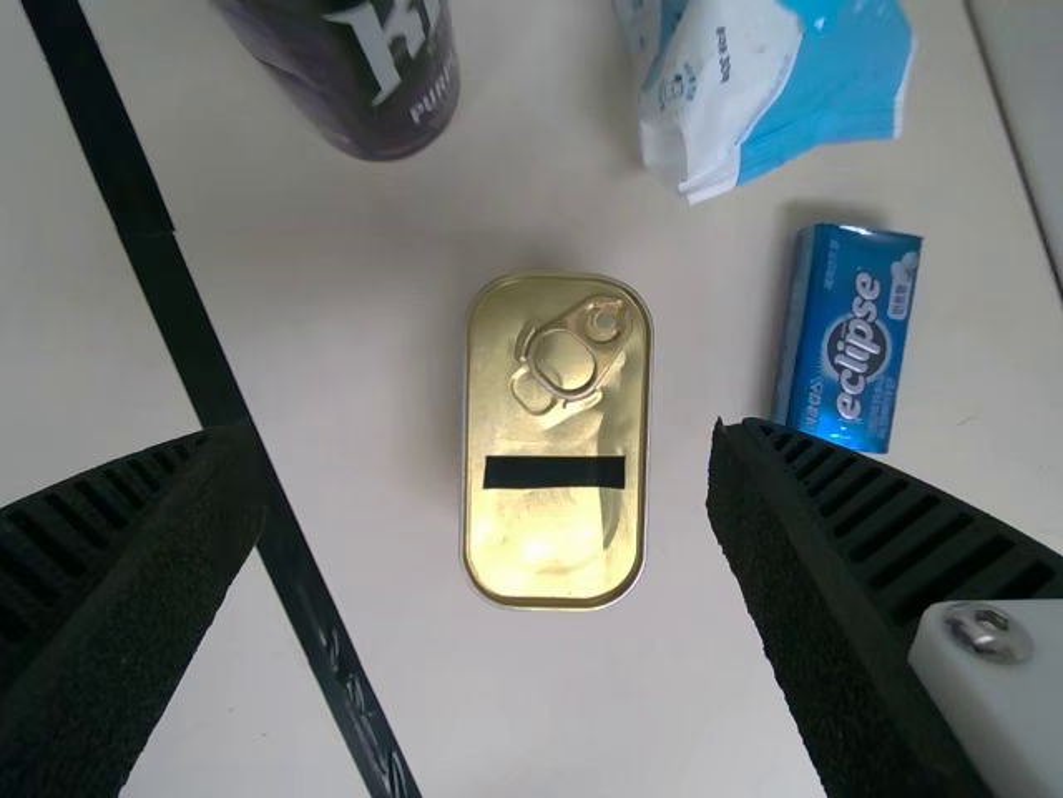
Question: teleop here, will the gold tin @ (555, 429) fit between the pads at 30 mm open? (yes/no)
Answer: No

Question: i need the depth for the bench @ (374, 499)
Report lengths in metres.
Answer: 0.243 m

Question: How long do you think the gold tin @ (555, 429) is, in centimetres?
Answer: 9.5 cm

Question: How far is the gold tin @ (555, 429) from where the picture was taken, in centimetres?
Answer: 18.5 cm

